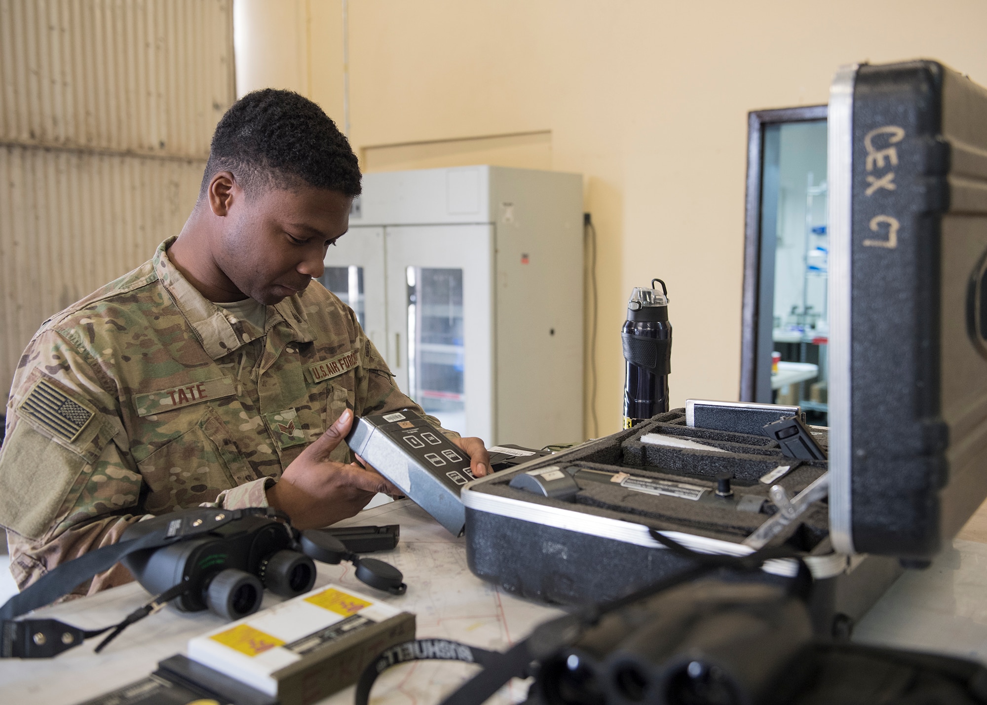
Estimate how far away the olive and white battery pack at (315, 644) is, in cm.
68.8
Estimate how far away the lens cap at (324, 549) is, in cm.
88.2
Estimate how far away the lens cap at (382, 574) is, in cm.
87.5
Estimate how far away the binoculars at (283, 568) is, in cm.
85.0
